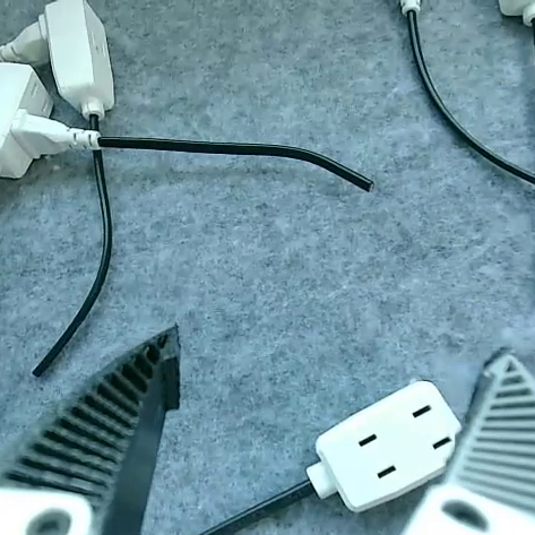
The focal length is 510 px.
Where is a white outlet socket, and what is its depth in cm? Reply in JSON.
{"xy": [390, 445], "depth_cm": 18.0}
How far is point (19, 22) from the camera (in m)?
0.29
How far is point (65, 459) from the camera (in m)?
0.08
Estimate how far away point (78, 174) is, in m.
0.25
